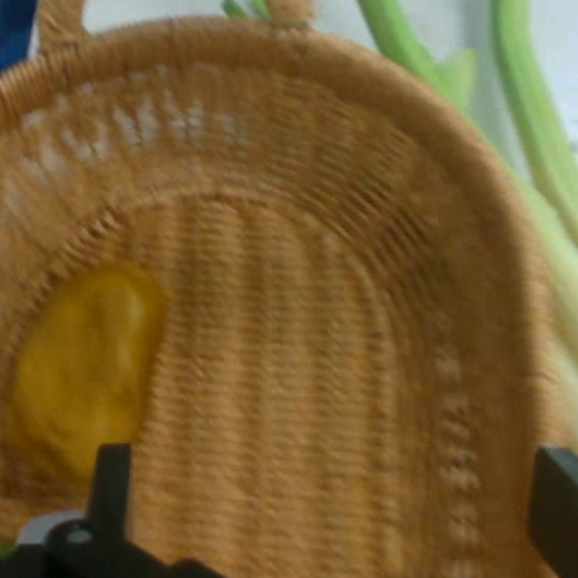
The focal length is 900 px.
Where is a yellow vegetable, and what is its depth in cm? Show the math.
Location: (82, 378)
Endpoints: (61, 476), (108, 264)
Span in the image = √((108 - 61)² + (476 - 264)²) = 217 px
Actual span ≈ 8.8 cm
Depth = focal length × actual span / span in the image = 900 × 8.8 / 217 = 36.5 cm
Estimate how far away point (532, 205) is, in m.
0.366
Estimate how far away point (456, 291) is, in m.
0.357
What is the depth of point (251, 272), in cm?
40.5
